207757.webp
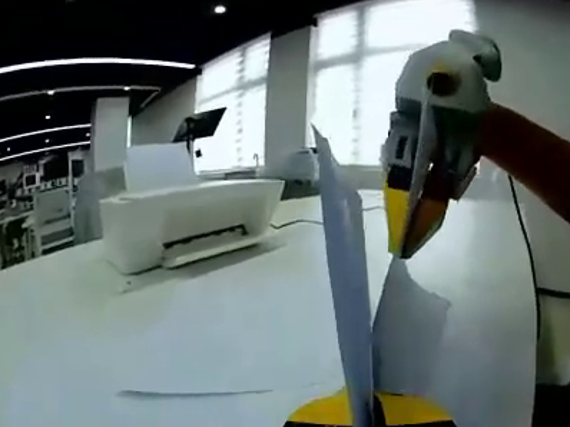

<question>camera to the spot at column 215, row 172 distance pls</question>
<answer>That's 428 centimeters.</answer>
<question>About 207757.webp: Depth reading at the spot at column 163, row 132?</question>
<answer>Around 537 centimeters.</answer>
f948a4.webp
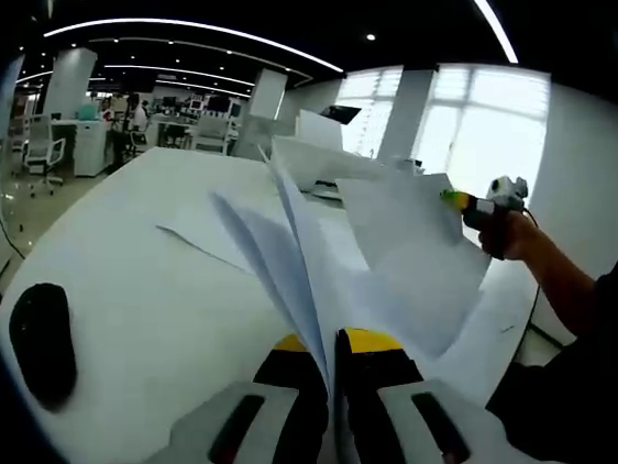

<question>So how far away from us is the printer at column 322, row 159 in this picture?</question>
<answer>Depth: 62 centimeters.</answer>
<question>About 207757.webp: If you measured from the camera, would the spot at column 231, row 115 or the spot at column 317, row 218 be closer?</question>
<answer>The spot at column 317, row 218, it seems.</answer>
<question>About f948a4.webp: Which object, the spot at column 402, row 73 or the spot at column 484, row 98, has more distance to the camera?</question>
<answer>The farther one is the spot at column 402, row 73.</answer>
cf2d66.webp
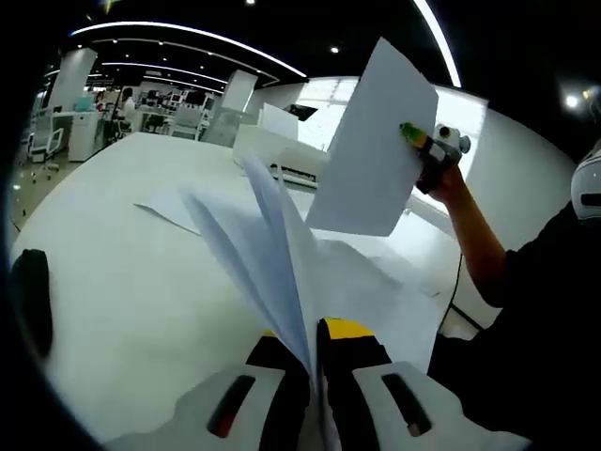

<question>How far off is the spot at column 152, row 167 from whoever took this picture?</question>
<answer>Roughly 32 centimeters from the viewpoint.</answer>
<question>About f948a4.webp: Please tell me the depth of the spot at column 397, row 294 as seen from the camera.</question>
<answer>27 centimeters.</answer>
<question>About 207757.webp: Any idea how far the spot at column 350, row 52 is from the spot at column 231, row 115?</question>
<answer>Estimated: 189 centimeters.</answer>
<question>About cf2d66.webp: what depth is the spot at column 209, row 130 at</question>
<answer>The spot at column 209, row 130 sits about 117 centimeters away.</answer>
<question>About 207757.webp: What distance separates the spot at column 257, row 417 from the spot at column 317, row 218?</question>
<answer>roughly 86 centimeters</answer>
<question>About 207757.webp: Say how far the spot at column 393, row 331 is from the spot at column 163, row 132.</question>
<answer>I'd say 592 centimeters.</answer>
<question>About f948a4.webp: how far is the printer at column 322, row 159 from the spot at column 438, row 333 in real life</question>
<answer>Somewhere around 53 centimeters.</answer>
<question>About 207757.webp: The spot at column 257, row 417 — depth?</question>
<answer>It's about 19 centimeters away.</answer>
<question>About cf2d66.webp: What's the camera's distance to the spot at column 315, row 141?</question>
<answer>I'd say 374 centimeters.</answer>
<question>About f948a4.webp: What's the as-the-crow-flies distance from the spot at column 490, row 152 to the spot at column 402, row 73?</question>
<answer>They're about 200 centimeters apart.</answer>
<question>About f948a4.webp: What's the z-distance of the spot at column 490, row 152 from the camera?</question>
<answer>That's 188 centimeters.</answer>
